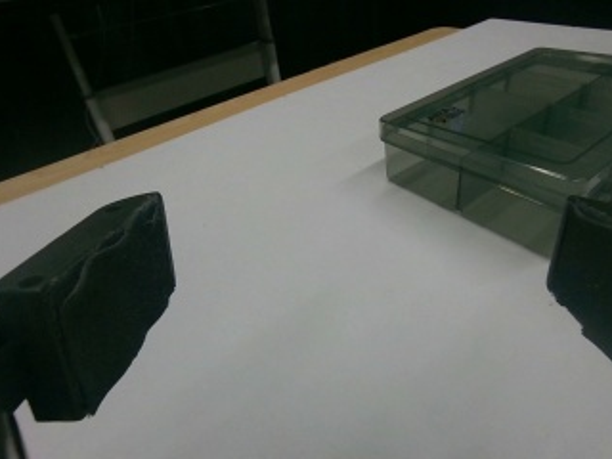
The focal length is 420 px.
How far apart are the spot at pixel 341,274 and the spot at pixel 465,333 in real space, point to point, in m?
~0.073 m
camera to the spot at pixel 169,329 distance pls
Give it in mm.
The depth is 214 mm.
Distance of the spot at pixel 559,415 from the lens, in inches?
Estimated at 6.0 in.
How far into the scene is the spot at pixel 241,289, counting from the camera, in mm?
Approximately 230 mm.
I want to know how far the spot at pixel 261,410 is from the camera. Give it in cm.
The camera is 17.2 cm from the spot at pixel 261,410.
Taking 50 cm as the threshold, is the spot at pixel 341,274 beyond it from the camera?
No.
